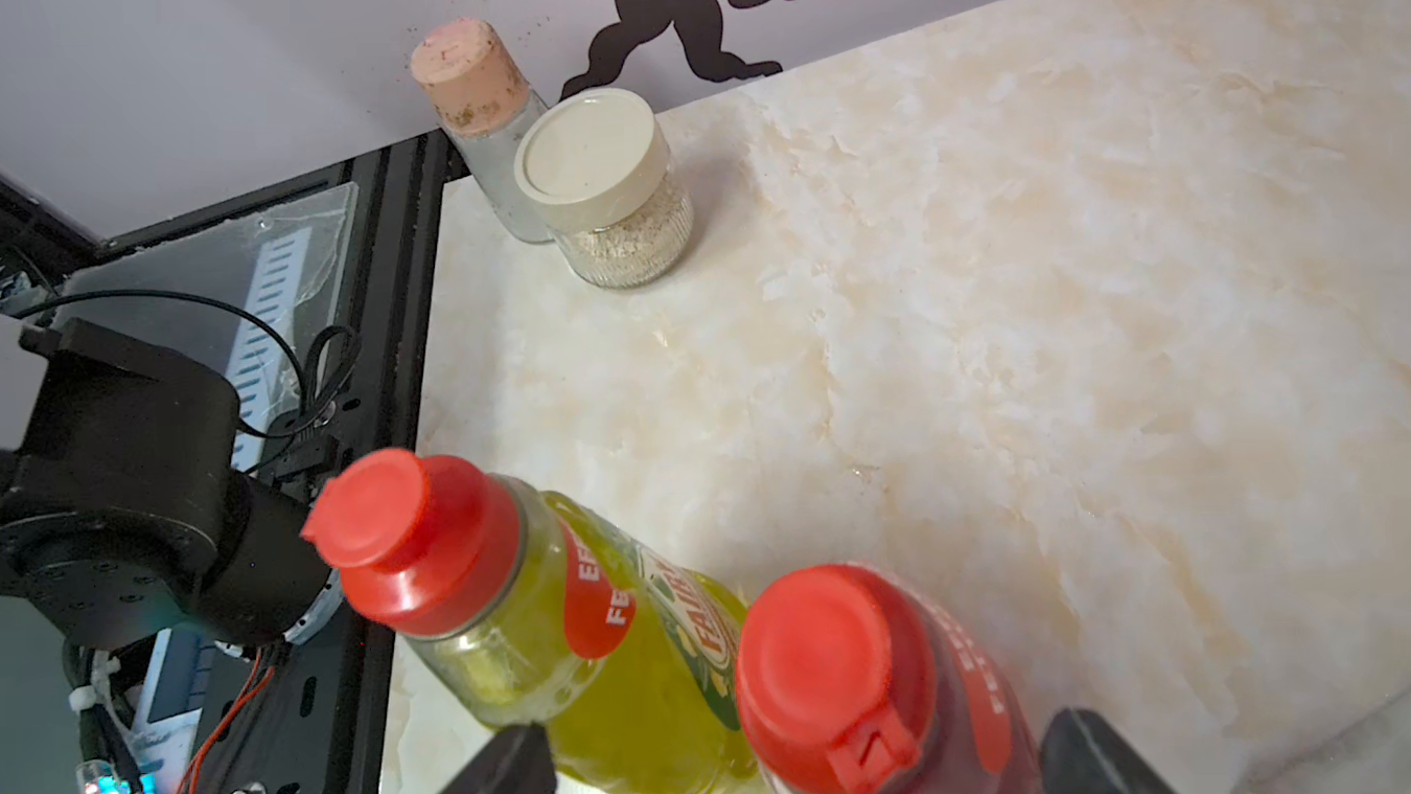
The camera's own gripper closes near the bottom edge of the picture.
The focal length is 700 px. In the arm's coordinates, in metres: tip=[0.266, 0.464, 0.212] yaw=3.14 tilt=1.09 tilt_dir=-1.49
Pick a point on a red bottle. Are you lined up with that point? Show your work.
Red bottle: pixel (906, 735)
Going straight down, the gripper lands at: (803, 761)
Offset right in the image ~ 0.014 m
Offset up in the image ~ 0.002 m
Image right, in the arm's axes = (cos(yaw), sin(yaw)) = (cos(3.14), sin(3.14)) = (-1.000, 0.002)
Image up, in the arm's axes = (-sin(yaw), cos(yaw)) = (-0.002, -1.000)
Move = offset right * image right + offset up * image up = 0.014 * (-1.000, 0.002) + 0.002 * (-0.002, -1.000) = (-0.014, -0.002) m
Target = tip + move = (0.266, 0.464) + (-0.014, -0.002) = (0.252, 0.462) m
Distance to move = sqrt((-0.014)**2 + (-0.002)**2) = 0.014 m
Lined up (within 0.02 m)? 0.014 < 0.02, so yes
